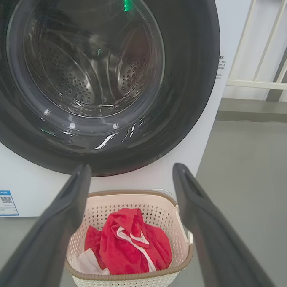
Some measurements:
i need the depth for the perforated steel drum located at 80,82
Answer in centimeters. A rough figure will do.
The depth is 48 centimeters.

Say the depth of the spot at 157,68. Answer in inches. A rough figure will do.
About 18 inches from the camera.

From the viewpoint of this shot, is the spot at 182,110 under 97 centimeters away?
yes

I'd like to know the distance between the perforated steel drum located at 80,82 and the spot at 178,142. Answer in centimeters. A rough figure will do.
Around 27 centimeters.

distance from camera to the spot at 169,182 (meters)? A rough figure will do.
It's roughly 0.62 meters from the lens.

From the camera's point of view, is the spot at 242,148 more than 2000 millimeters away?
no

